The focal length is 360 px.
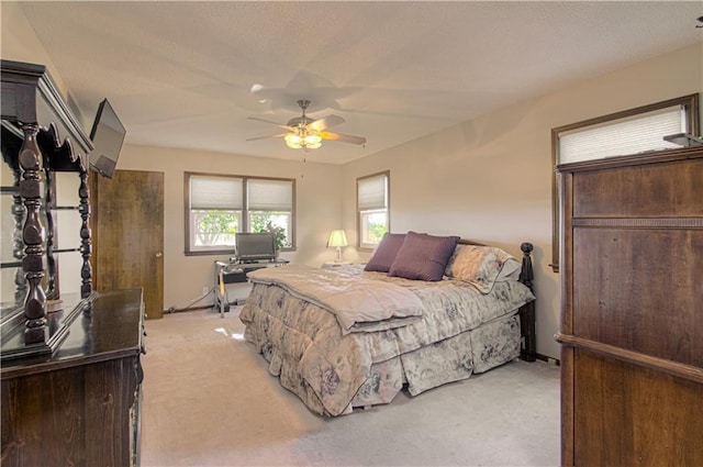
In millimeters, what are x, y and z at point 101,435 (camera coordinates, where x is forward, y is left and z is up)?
(1138, 791, -640)

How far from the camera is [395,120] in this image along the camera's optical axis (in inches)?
153

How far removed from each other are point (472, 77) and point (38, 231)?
285 centimetres

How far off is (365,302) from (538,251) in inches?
73.7

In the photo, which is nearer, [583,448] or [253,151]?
[583,448]

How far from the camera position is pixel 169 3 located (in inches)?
73.6

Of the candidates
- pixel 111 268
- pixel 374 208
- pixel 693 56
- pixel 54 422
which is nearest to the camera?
pixel 54 422

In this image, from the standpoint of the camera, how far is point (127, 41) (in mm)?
2227

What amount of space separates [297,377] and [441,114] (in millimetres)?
2865

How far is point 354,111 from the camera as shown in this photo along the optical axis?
3574 millimetres

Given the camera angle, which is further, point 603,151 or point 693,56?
point 603,151

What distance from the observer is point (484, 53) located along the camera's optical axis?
2.43 meters

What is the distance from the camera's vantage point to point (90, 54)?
2383 millimetres

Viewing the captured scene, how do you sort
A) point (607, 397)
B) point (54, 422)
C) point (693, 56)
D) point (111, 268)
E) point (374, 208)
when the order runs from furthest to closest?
point (374, 208) > point (111, 268) > point (693, 56) > point (607, 397) > point (54, 422)

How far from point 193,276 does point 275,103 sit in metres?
3.17

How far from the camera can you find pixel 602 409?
1359 millimetres

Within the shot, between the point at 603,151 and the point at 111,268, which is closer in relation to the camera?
the point at 603,151

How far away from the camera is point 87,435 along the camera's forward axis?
1.12 metres

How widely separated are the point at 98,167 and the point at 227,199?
2.80m

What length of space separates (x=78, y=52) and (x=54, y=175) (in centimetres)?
86

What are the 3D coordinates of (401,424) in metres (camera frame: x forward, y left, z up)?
(2.18, -0.30, -1.16)

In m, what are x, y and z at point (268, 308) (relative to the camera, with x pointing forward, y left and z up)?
(3.34, 0.77, -0.69)

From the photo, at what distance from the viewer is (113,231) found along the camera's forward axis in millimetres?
4660
